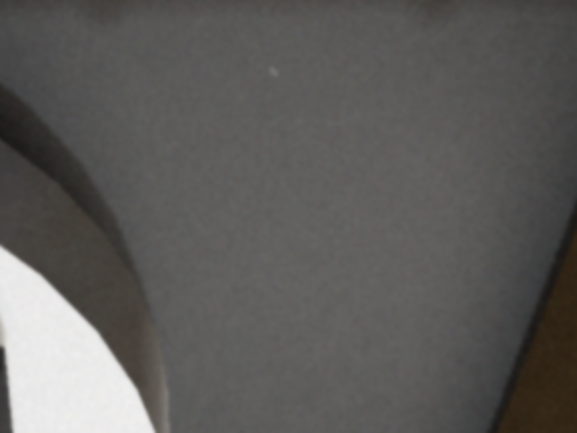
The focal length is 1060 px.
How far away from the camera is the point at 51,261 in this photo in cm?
12.6

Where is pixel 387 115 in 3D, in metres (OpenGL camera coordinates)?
(0.013, 0.013, -0.143)

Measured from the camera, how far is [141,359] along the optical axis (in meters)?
0.14

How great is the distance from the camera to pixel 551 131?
147mm

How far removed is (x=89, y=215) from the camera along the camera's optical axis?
0.476ft

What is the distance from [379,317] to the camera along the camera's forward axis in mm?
159

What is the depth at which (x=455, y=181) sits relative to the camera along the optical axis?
0.15 meters

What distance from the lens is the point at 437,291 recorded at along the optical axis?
15.8 centimetres

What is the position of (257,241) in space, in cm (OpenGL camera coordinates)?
(-0.4, -0.4, -15.0)

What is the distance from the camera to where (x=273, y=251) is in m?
0.15

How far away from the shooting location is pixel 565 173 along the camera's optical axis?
15.1cm
